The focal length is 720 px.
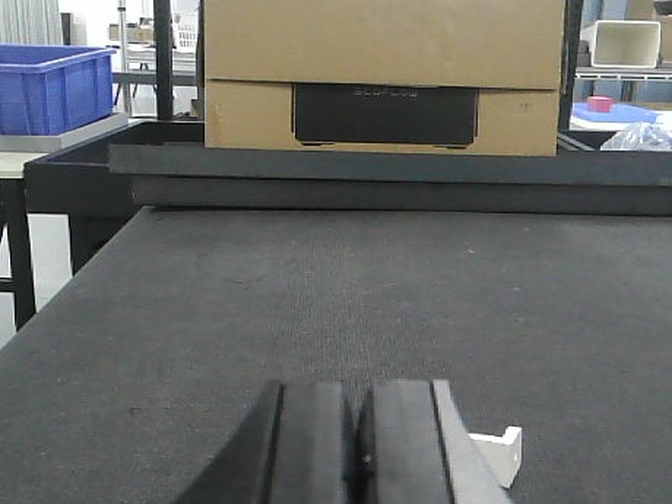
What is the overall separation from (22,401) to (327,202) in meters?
0.53

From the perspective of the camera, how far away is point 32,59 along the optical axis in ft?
5.52

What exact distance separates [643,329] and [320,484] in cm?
57.0

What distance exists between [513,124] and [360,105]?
0.667 feet

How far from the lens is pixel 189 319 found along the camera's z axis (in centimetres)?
60.1

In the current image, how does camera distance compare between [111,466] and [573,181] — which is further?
[573,181]

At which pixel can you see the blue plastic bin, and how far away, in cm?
(2,86), 140.6 cm

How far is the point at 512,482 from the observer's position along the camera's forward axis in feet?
1.30

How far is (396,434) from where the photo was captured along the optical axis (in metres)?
0.09

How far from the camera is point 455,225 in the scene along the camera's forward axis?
0.88 m

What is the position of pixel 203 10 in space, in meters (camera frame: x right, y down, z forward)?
(-0.166, -0.303, 0.903)

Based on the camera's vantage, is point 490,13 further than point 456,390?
Yes

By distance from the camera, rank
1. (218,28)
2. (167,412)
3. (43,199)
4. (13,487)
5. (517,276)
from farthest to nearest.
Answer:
(43,199), (218,28), (517,276), (167,412), (13,487)

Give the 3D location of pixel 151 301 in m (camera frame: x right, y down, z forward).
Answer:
(-0.161, 0.043, 0.637)

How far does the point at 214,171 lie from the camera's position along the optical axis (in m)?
0.92

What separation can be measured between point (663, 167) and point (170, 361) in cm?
71.0

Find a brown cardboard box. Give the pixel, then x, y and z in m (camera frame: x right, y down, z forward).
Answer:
(382, 59), at (0.058, -0.246, 0.914)

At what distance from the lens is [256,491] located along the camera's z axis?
0.08 m

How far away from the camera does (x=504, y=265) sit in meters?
0.74
